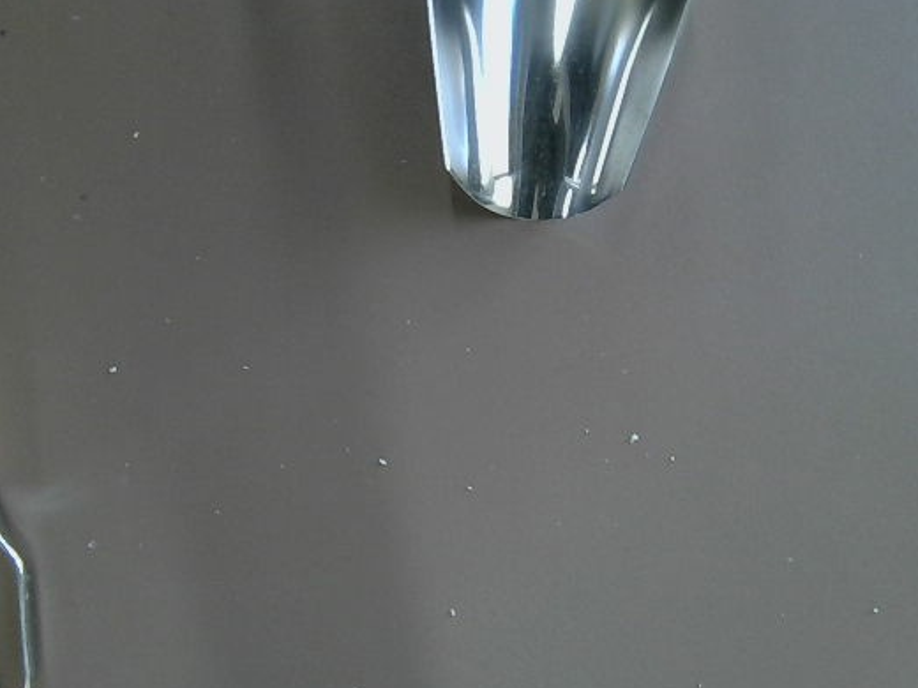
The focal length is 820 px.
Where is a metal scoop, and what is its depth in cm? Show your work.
Location: (556, 80)
Edge pixels: (436, 92), (659, 92)
Span in pixels = 659 − 436 = 223 px
Actual span ≈ 8.1 cm
Distance from the camera = focal length × actual span / span in pixels = 820 × 8.1 / 223 = 29.8 cm
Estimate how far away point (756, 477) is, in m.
0.33
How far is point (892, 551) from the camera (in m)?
0.33
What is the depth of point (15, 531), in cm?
34.5
